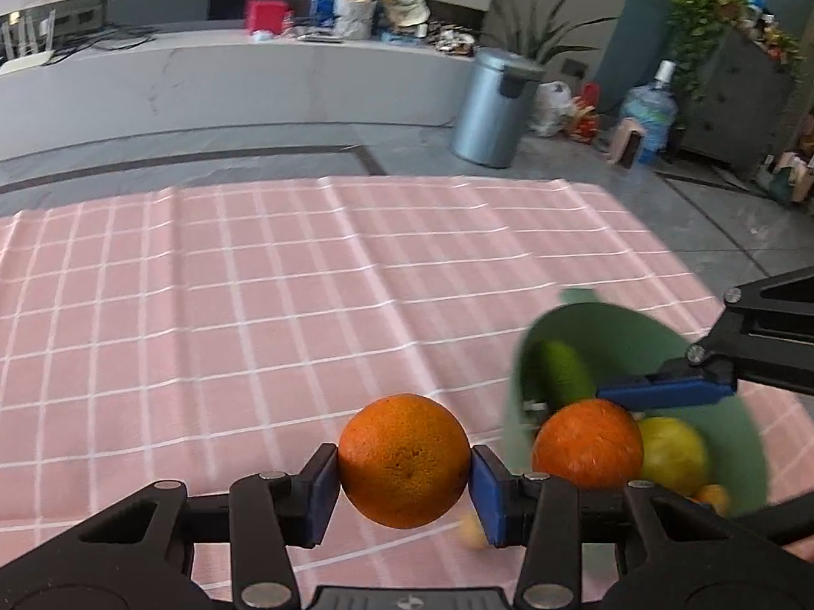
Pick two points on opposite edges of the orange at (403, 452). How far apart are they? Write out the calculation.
Real span ≈ 4.2 cm
Edges: (400, 395), (409, 527)
Span in the image = √((409 - 400)² + (527 - 395)²) = 132 px
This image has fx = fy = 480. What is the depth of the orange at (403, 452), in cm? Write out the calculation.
Depth = focal length × real span / span in the image = 480 × 4.2 / 132 = 15.3 cm
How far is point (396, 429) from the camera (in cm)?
14.2
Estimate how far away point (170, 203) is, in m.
0.418
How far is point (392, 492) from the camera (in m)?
0.138
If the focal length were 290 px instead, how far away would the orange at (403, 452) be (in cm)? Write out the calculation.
Depth = focal length × real span / span in the image = 290 × 4.2 / 132 = 9.2 cm
